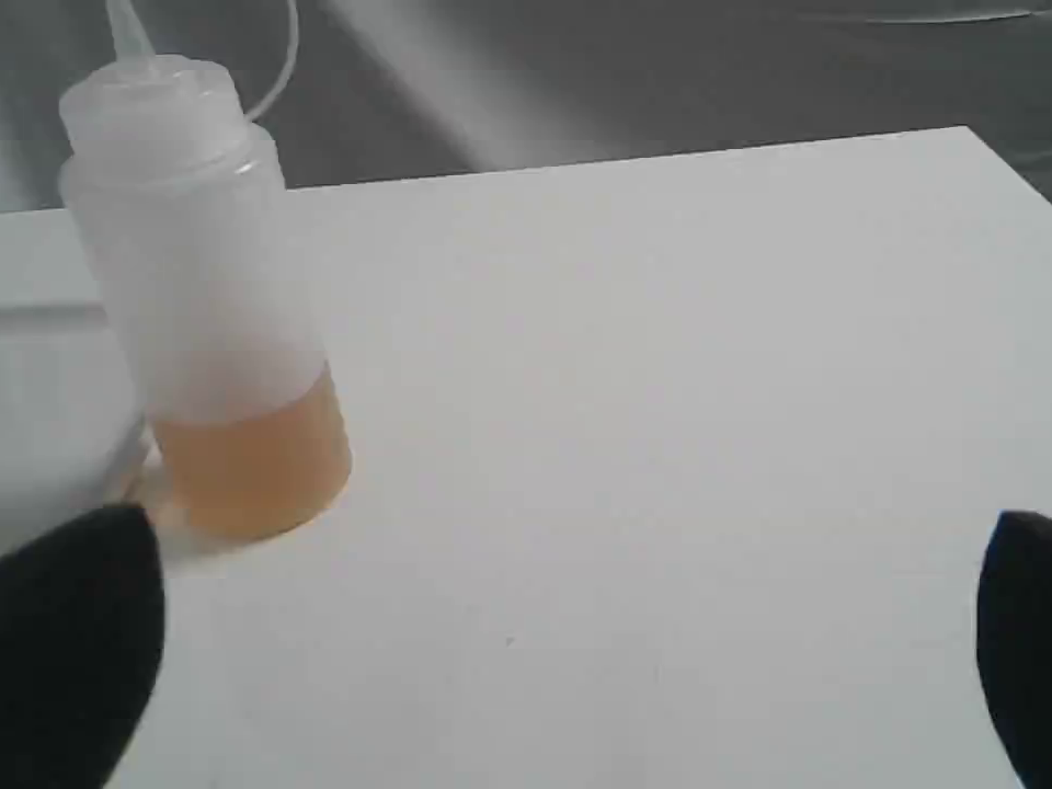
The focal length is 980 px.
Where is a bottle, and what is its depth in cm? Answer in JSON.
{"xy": [171, 173], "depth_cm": 31.2}
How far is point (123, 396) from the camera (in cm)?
46.5
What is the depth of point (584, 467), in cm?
41.2
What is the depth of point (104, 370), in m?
0.483
